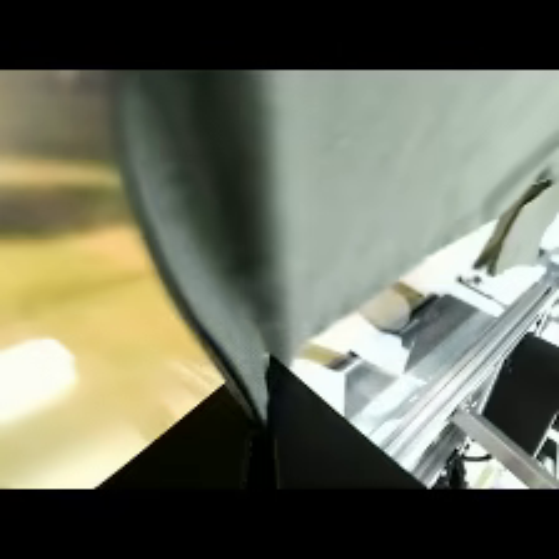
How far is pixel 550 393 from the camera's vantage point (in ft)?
2.17

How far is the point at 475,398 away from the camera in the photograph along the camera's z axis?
2.104 feet

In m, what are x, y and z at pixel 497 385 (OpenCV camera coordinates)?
(0.274, 0.112, 0.692)

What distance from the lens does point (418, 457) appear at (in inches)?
22.67

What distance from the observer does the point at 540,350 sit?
0.68 m

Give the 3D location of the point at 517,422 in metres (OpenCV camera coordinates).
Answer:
(0.292, 0.152, 0.681)

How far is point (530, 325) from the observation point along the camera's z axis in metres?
0.70

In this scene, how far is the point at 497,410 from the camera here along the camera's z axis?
0.69 m

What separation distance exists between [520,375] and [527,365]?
1.4cm

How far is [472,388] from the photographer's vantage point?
59.9 cm

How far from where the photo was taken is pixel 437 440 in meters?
0.59

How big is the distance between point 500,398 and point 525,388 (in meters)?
0.03

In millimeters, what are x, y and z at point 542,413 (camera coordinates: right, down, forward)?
(313, 138, 665)

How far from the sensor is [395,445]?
1.676 ft
